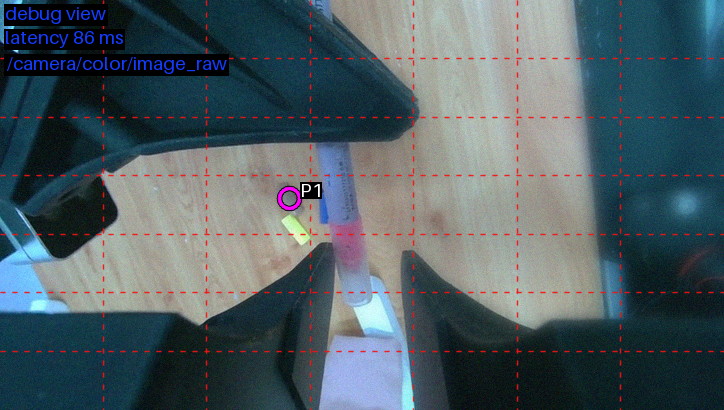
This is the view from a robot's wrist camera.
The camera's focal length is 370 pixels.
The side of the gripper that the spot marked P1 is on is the left.
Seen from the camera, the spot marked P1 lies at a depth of 34.2 centimeters.
